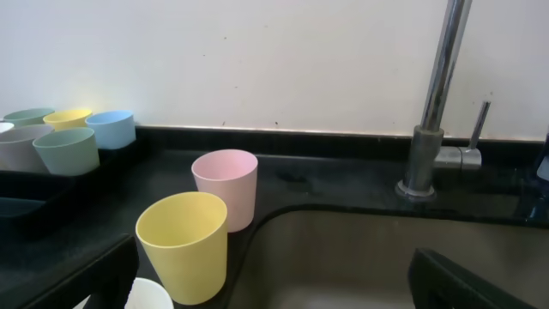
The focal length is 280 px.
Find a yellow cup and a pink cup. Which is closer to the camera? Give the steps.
Yellow cup: pixel (182, 224), depth: about 27.5 cm
Pink cup: pixel (224, 170), depth: about 35.3 cm
Depths: 27.5 < 35.3
Closer: yellow cup
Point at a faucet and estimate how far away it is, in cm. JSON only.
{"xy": [430, 155], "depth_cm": 36.7}
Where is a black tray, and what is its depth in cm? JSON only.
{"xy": [27, 193], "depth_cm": 40.8}
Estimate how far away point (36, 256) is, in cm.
31.4
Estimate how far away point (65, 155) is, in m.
0.39
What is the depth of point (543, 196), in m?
0.39
